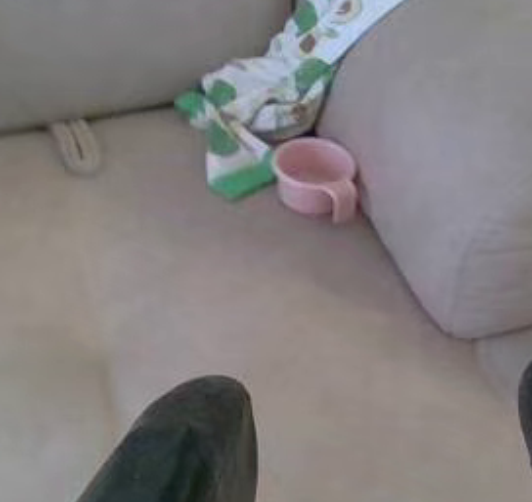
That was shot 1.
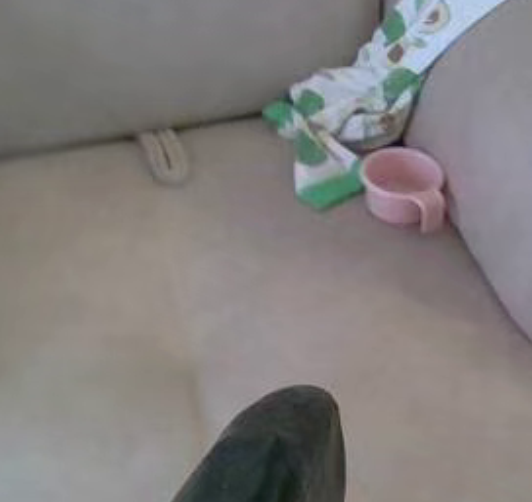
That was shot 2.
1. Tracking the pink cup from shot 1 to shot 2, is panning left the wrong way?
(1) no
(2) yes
(2) yes
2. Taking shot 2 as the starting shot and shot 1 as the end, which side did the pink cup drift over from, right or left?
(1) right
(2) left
(1) right
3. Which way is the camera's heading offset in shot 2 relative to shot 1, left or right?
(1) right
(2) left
(2) left
